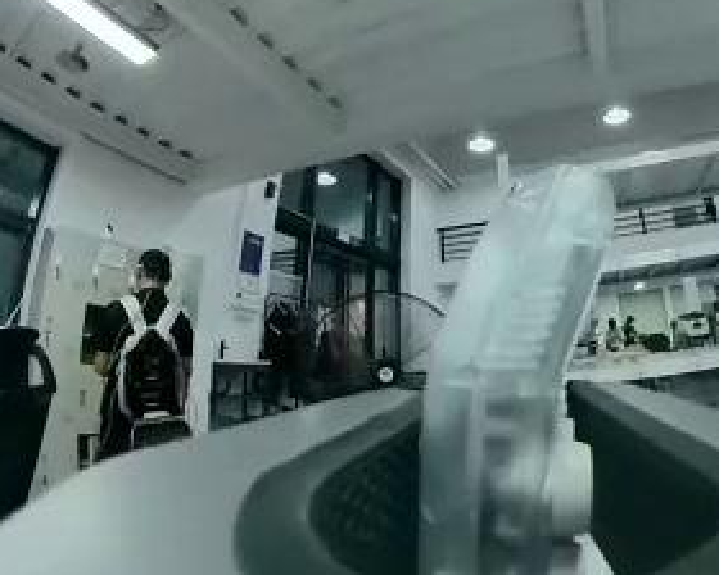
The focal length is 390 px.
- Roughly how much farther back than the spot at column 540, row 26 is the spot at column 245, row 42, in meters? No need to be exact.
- Roughly 0.4 meters
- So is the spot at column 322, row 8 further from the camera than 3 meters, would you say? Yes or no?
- No
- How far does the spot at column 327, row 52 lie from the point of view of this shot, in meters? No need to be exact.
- Roughly 2.2 meters
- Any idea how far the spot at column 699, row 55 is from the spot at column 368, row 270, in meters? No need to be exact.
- Roughly 5.9 meters
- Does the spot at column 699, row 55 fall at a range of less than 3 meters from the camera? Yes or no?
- Yes
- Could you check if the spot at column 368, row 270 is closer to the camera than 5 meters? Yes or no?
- No
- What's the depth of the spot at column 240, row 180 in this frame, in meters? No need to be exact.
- Roughly 3.7 meters
